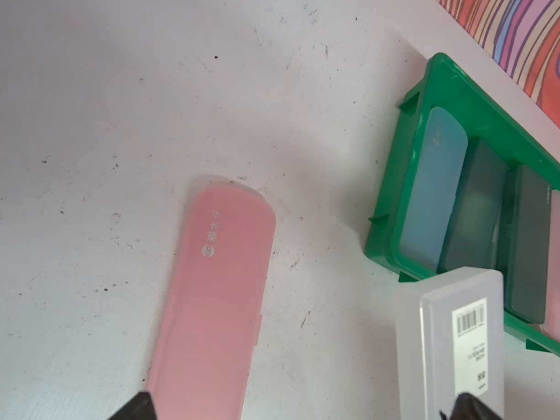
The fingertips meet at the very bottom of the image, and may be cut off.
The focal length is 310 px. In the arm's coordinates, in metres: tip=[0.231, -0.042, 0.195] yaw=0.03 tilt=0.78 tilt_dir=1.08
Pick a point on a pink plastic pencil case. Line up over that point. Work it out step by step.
Pink plastic pencil case: at (210, 328)
Going straight down, the gripper lands at: (207, 343)
Error right in the picture ≈ 0.001 m
Error up in the picture ≈ 0.011 m
Picture right, in the arm's axes = (cos(yaw), sin(yaw)) = (cos(0.03), sin(0.03)) = (1.000, 0.030)
Picture up, in the arm's axes = (-sin(yaw), cos(yaw)) = (-0.030, 1.000)
Move = error right · picture right + error up · picture up = 0.001 · (1.000, 0.030) + 0.011 · (-0.030, 1.000) = (0.001, 0.011) m
New position = tip + move = (0.231, -0.042) + (0.001, 0.011) = (0.232, -0.031) m
Length of the move = √(0.001² + 0.011²) = 0.011 m
Lined up before moving (within 0.02 m)? 0.011 < 0.02, so yes
